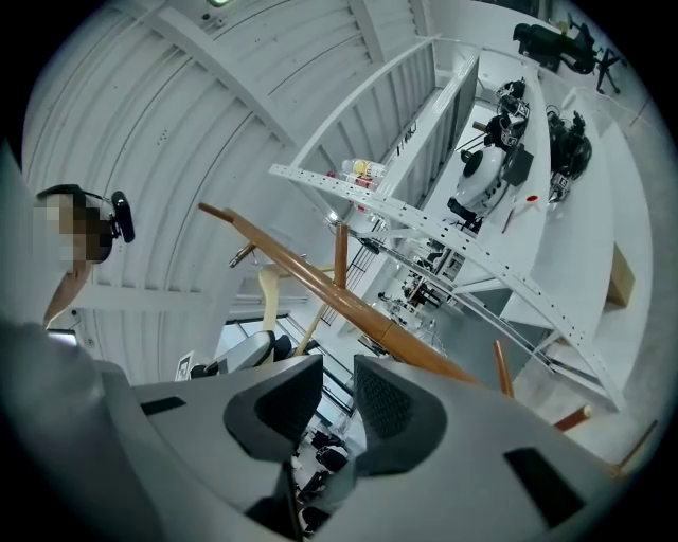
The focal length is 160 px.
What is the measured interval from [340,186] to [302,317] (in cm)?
655.5

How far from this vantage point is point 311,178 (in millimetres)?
520

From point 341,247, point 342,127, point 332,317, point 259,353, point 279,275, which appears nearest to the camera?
point 259,353

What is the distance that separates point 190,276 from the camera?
1285 mm

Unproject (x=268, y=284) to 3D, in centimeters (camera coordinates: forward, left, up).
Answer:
(28.4, 13.1, -1.6)

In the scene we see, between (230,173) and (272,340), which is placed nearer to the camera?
(272,340)

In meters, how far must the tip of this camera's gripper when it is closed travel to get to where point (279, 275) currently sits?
0.231

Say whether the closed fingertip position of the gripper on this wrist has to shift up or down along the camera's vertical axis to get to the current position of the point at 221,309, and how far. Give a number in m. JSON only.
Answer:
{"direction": "down", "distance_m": 0.382}

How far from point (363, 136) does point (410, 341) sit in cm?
111.6

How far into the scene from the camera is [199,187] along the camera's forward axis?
0.995 meters

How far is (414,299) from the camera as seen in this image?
4.258 meters

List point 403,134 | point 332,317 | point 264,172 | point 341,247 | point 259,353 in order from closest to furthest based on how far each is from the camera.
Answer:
1. point 259,353
2. point 341,247
3. point 403,134
4. point 264,172
5. point 332,317

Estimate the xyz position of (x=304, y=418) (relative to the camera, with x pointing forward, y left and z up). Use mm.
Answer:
(81, 22, -92)

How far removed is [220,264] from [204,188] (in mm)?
804

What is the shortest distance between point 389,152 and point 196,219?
175.1cm

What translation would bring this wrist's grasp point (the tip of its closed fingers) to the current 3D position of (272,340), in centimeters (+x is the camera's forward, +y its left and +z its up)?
(5.7, 6.6, -1.9)

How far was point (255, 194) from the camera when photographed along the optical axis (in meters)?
1.457

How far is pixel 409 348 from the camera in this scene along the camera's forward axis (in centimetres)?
15.9

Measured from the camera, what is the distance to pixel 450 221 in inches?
164.04

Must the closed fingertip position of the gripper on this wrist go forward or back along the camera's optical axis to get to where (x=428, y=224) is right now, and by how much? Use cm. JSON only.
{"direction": "forward", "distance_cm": 25.1}

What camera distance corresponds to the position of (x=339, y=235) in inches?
8.35

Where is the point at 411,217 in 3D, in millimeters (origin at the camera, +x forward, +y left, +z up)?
(376, -188, 150)

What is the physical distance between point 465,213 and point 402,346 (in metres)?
4.890

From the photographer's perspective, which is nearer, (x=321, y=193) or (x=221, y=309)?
(x=321, y=193)

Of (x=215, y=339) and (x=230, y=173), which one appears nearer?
(x=230, y=173)

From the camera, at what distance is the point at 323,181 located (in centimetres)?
49.8

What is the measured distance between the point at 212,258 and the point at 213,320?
2.784ft
